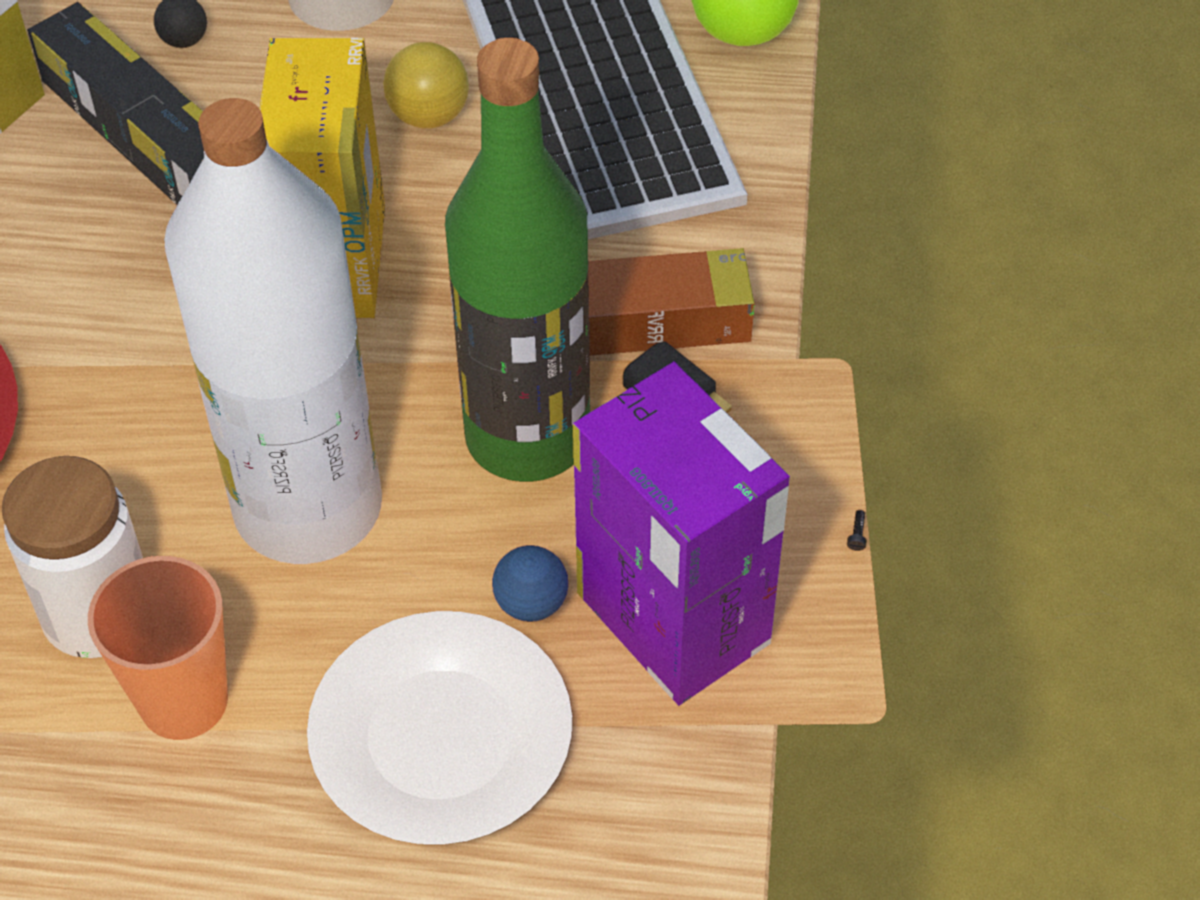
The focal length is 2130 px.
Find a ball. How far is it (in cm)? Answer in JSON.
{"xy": [180, 22], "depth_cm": 145.2}
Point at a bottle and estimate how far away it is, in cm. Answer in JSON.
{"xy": [274, 343], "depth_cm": 106.6}
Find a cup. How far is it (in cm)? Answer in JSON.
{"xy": [161, 630], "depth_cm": 115.6}
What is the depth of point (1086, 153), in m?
2.539
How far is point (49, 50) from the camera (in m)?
1.411
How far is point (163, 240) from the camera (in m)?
1.374
